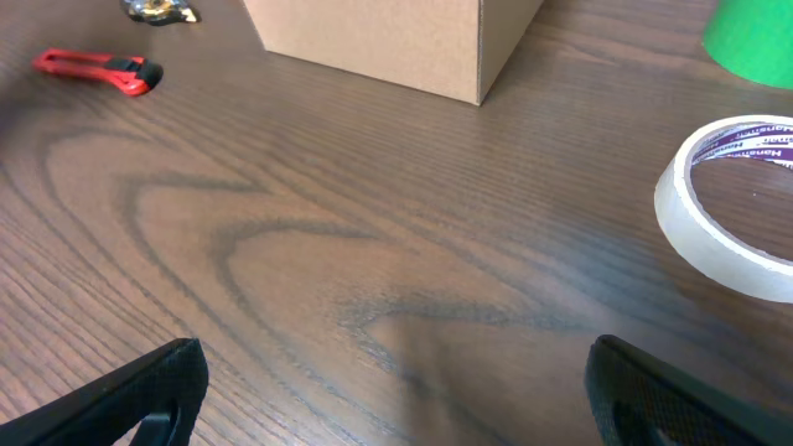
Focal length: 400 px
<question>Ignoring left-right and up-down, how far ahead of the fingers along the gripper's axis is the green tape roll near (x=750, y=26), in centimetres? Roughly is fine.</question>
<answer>18 cm</answer>
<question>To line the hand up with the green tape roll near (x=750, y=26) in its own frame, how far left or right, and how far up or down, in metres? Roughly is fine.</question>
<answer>Right 0.20 m; up 0.08 m</answer>
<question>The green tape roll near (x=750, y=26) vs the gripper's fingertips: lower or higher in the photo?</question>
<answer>Higher</answer>
